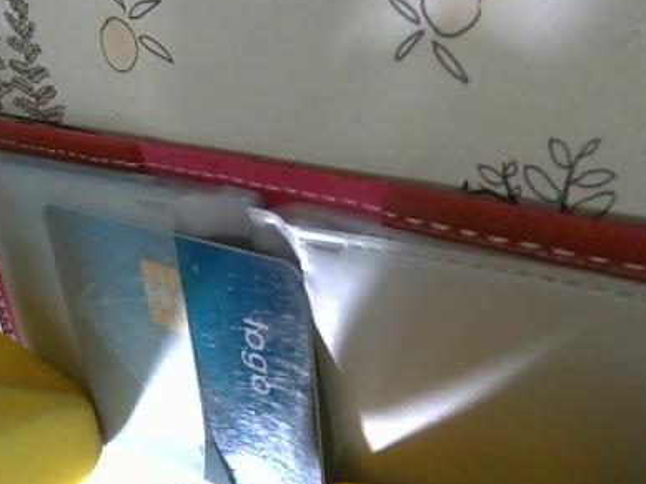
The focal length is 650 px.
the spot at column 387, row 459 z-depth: 85 millimetres
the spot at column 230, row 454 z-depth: 100 millimetres
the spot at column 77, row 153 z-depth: 106 millimetres
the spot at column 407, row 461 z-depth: 83 millimetres
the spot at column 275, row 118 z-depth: 80 millimetres
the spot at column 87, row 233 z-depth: 103 millimetres
